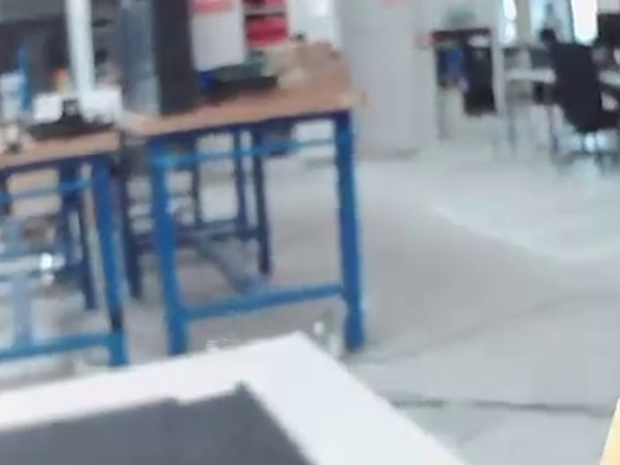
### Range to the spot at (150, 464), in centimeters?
84.7 centimeters

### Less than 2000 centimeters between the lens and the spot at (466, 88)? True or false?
true

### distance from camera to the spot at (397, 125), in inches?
284.7 inches

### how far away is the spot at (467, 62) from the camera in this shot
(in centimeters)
736.5 centimeters

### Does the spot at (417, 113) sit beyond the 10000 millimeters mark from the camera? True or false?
false

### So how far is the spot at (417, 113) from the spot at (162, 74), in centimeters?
437.6 centimeters

